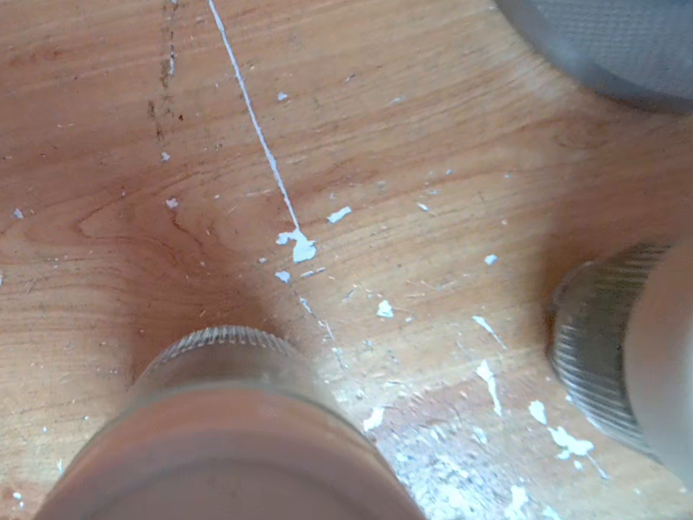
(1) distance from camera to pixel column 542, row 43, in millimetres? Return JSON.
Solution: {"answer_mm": 236}
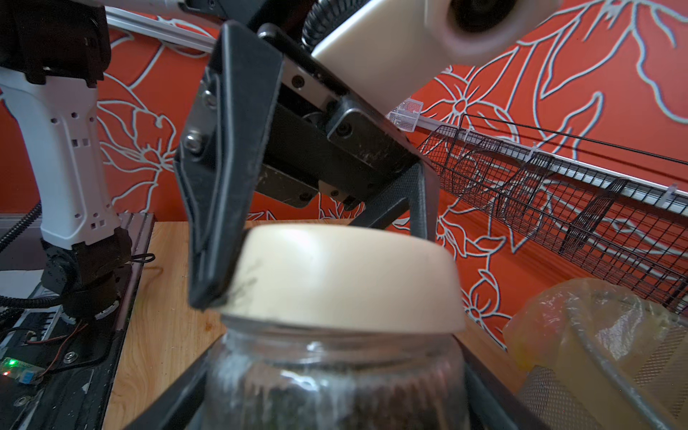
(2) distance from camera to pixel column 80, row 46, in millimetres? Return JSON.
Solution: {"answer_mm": 255}
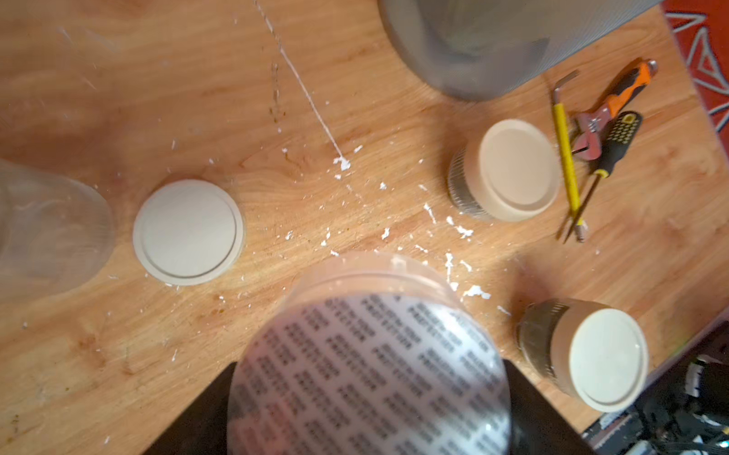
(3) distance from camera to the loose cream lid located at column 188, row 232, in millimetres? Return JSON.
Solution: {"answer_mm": 250}
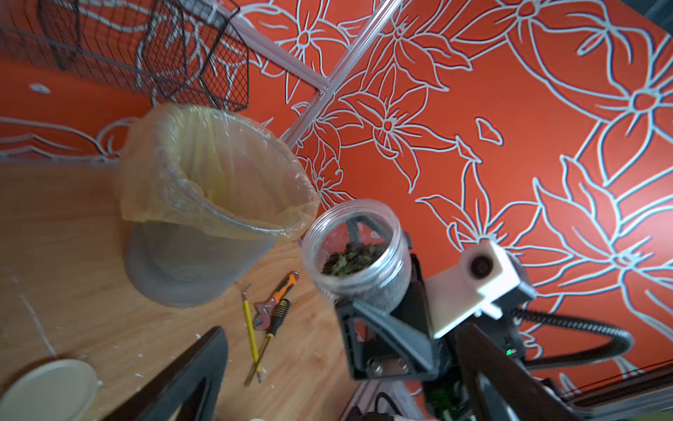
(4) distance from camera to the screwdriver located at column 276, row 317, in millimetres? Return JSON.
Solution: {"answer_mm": 565}
